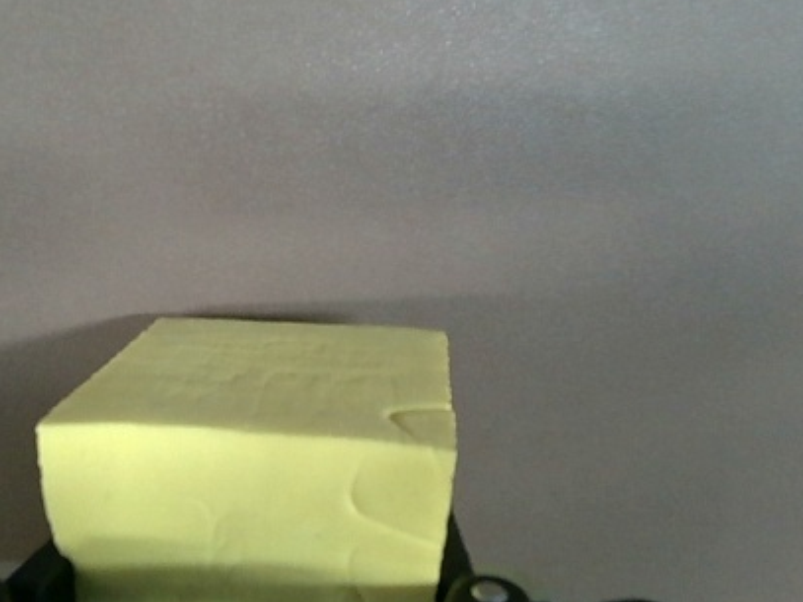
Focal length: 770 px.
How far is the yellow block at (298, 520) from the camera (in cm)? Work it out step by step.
Actual size ≈ 6.0 cm
Endpoints: (50, 520), (444, 520)
Size in pixels = 444 - 50 = 394 px
Distance = focal length * actual size / size in pixels = 770 * 6.0 / 394 = 11.7 cm
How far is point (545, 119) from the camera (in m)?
0.198
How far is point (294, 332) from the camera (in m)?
0.158
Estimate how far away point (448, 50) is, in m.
0.188
